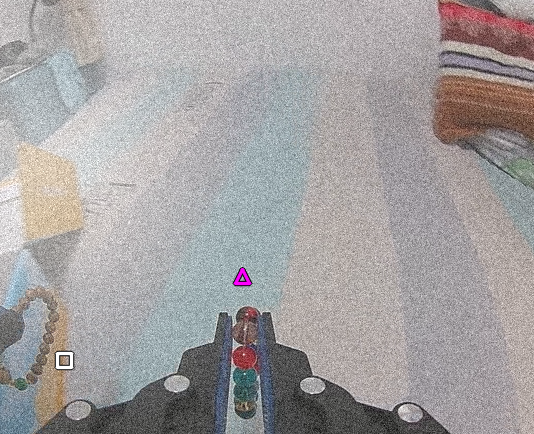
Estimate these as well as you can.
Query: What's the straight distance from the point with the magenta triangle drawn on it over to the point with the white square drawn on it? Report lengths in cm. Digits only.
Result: 24.8
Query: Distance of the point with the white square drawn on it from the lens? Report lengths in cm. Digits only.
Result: 28.7
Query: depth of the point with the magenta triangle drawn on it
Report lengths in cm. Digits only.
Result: 39.5
